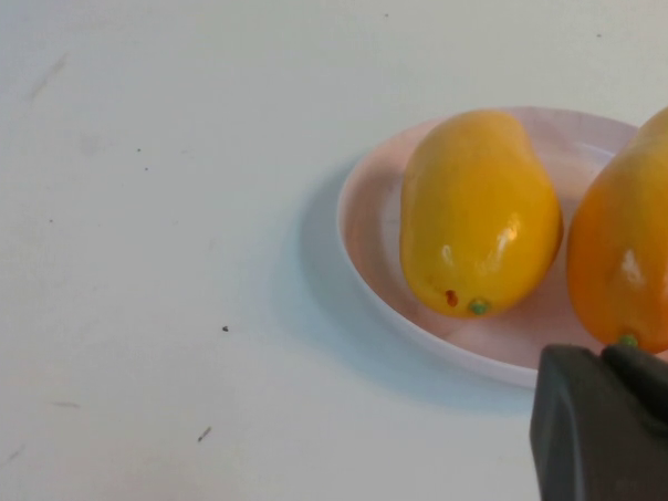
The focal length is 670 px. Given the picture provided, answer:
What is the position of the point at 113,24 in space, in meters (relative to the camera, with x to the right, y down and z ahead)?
(-0.174, -0.178, 0.532)

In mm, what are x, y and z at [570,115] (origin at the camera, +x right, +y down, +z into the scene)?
(128, -73, 365)

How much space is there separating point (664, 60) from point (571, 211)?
0.620 feet

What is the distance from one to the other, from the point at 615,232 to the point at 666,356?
0.06 meters

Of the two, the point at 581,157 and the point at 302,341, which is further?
the point at 581,157

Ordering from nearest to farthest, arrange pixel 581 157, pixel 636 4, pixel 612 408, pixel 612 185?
pixel 612 408
pixel 612 185
pixel 581 157
pixel 636 4

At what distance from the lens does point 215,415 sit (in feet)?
0.84

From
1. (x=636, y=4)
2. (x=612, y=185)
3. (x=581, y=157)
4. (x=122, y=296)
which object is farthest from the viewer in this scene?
(x=636, y=4)

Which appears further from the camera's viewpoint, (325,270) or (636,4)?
(636,4)

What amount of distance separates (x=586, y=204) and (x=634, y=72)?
8.83 inches

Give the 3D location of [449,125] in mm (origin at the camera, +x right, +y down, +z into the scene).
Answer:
(50, -54, 289)

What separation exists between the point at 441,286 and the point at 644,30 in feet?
1.12

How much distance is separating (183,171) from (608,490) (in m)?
0.34

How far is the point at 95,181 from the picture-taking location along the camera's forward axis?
374 mm

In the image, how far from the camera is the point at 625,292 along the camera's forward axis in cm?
23.0

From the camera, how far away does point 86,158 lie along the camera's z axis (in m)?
0.39

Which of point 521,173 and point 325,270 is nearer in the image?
point 521,173

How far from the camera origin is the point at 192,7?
552 mm

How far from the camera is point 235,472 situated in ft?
0.78

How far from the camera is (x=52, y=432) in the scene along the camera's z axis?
253mm

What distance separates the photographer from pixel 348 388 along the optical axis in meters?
0.26

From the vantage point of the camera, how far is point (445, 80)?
44.1 centimetres

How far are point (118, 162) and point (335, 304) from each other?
0.17 metres
